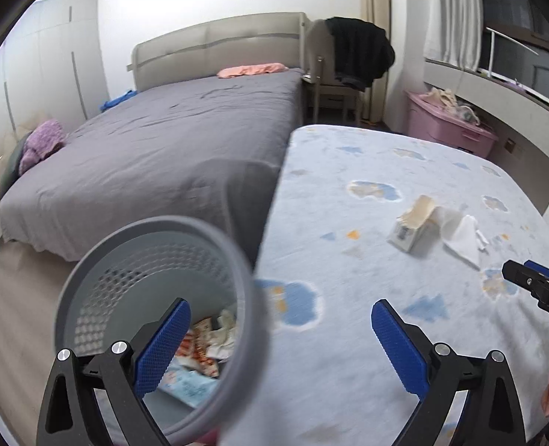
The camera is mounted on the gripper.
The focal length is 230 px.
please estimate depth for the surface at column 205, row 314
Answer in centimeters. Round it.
39 centimetres
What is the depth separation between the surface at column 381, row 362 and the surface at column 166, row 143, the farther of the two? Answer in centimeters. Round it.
28 centimetres
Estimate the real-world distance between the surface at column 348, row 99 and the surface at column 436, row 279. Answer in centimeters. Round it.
191 centimetres
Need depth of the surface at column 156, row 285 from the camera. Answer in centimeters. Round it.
32 centimetres
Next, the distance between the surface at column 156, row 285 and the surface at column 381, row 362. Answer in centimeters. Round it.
32 centimetres
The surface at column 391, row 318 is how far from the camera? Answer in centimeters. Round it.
9 centimetres
